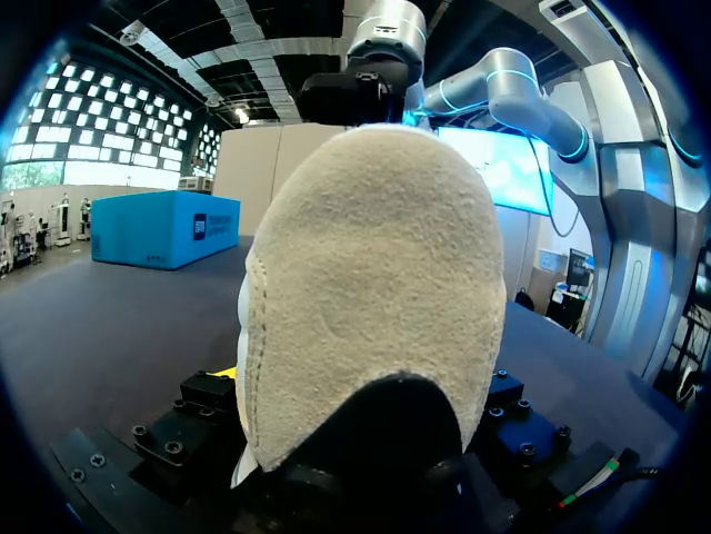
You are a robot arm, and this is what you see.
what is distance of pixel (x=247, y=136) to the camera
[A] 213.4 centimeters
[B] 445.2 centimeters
A
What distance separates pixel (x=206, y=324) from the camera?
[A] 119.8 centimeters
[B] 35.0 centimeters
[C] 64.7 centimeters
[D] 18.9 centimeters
D
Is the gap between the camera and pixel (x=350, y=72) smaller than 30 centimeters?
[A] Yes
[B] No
A
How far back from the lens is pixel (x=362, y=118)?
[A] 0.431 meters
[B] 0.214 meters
B
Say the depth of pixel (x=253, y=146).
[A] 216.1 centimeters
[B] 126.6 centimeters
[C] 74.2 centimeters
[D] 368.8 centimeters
A
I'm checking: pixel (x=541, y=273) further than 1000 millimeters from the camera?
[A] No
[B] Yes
B
